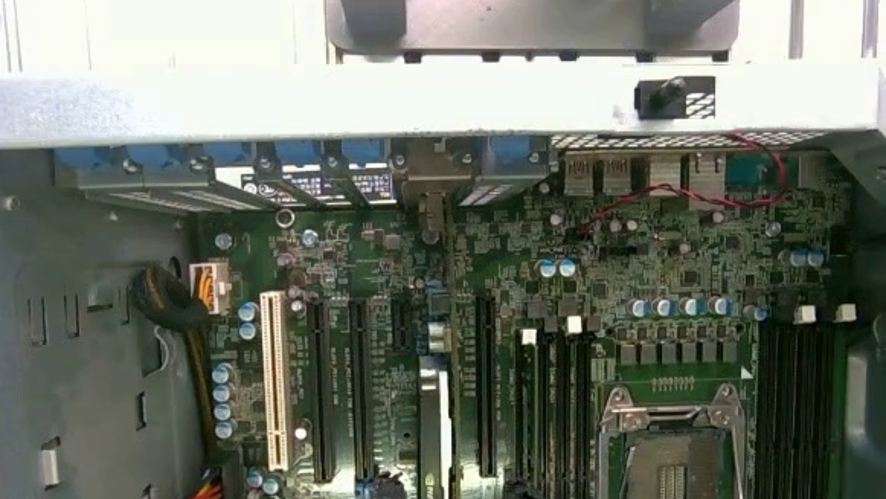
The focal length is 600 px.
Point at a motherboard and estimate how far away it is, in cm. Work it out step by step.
Location: (557, 338)
Edges: (220, 445), (810, 375)
Size in the image = sqrt((810 - 220)**2 + (445 - 375)**2) = 594 px
True size ~ 29.9 cm
Depth = focal length * true size / size in the image = 600 * 29.9 / 594 = 30.2 cm
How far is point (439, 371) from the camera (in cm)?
23.3
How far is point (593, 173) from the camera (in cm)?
28.2
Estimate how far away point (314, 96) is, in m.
0.140
